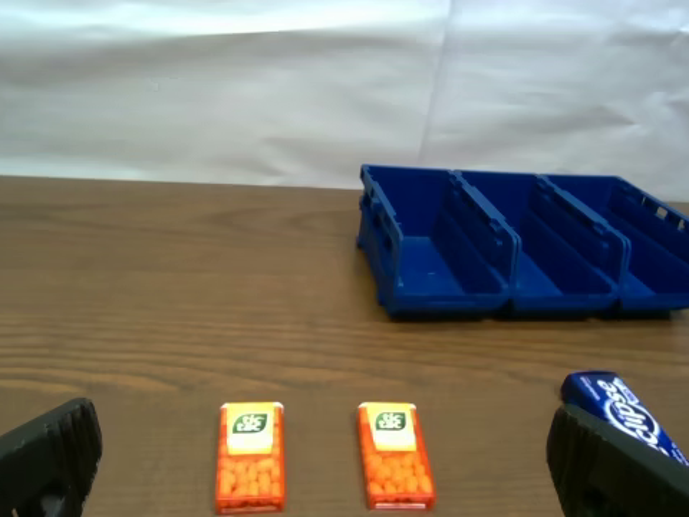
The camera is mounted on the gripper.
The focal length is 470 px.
Where is the blue tray at (504, 243) vertically in the frame compared to the orange box at (396, 464), up or down?
up

Which way, left or right, should the orange box at (396, 464) be dragged across the image to reach the blue packet?
right

To reach the blue tray at (504, 243), which way would the orange box at (396, 464) need to slide across the image, right or left?
right

As seen in the frame, should the blue tray at (504, 243) be carried up or down to reach the blue packet?
down

